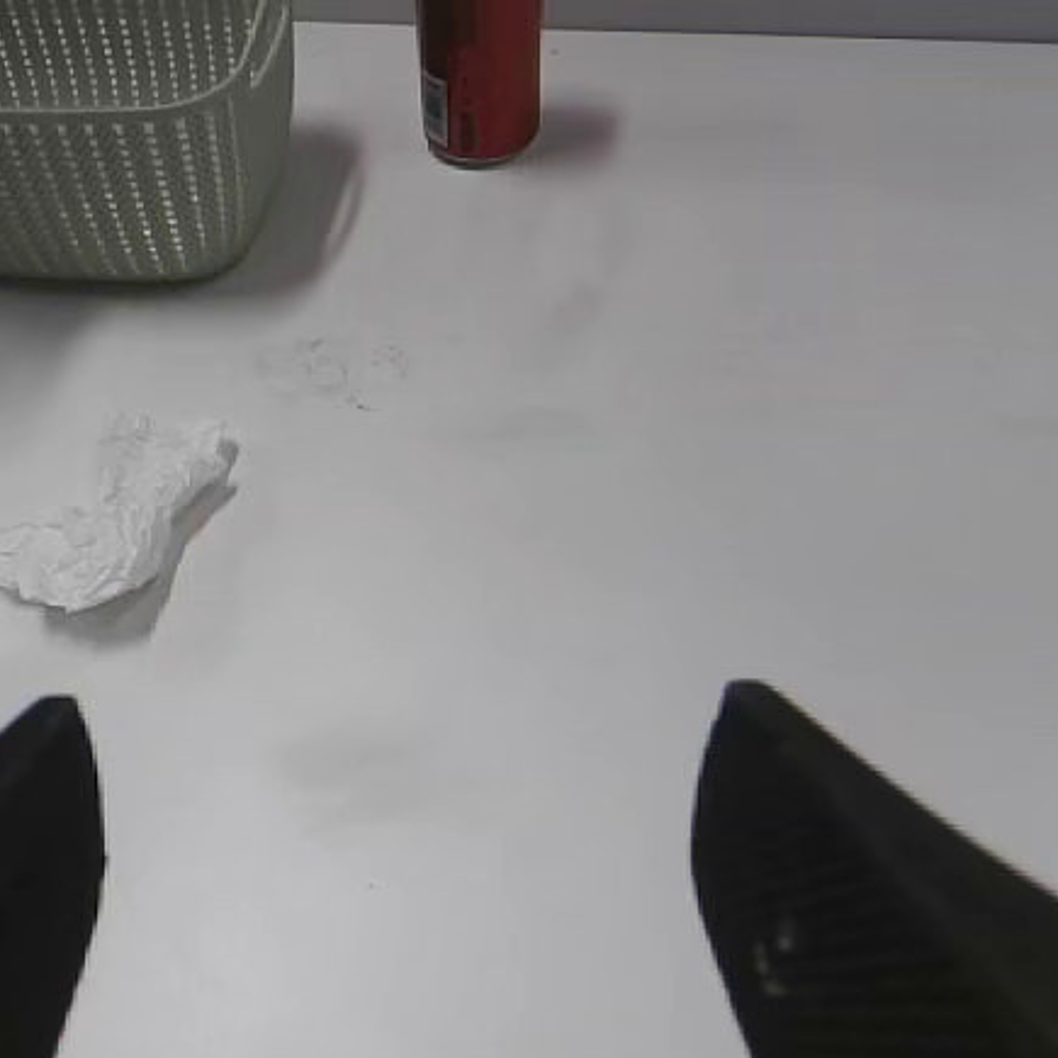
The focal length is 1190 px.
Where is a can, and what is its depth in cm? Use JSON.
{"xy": [480, 74], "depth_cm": 52.0}
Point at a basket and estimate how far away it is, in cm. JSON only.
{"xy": [47, 125], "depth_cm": 44.0}
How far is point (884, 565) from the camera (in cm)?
39.3
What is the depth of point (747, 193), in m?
0.53
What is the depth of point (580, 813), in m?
0.34
